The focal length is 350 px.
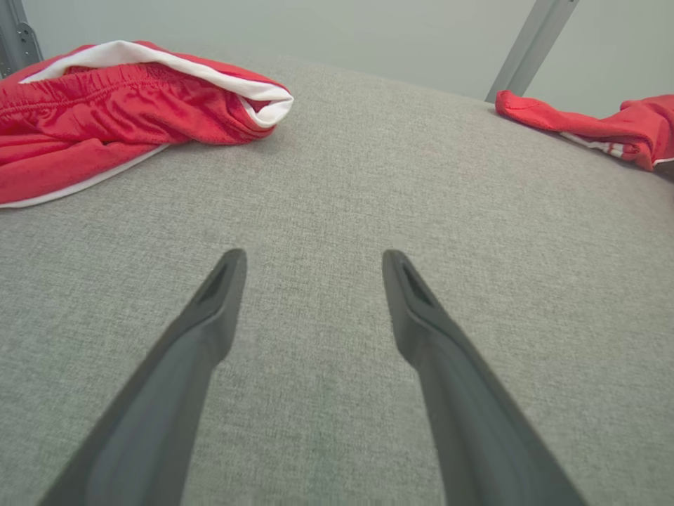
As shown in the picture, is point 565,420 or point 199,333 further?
point 565,420

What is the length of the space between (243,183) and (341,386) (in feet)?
0.443

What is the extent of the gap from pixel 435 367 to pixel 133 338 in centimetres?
13.0

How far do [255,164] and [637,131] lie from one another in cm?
36.2

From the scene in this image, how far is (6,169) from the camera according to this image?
155mm

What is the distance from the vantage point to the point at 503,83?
708 millimetres

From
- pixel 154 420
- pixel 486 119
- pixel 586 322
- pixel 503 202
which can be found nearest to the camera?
pixel 154 420

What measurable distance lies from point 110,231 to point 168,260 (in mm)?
38

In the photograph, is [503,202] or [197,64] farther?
[503,202]

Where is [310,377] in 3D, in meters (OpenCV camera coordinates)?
(-0.012, 0.055, 0.152)

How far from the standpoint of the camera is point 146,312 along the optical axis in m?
0.150

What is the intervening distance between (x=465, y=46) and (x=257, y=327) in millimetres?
717

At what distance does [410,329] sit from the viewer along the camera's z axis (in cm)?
8.5

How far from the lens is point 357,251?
0.651 ft

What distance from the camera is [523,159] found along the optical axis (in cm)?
31.2

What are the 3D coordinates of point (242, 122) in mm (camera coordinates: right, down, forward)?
(-64, -89, 226)

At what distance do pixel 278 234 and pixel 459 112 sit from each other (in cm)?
27.5

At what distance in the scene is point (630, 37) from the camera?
0.647 metres

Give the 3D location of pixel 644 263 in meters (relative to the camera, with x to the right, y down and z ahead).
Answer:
(0.212, 0.007, 0.249)

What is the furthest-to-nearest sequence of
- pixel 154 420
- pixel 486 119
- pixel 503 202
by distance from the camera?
pixel 486 119 → pixel 503 202 → pixel 154 420

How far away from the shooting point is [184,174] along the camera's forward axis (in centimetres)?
20.8

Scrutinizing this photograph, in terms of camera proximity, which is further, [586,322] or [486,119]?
[486,119]

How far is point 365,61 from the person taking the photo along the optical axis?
0.673 m
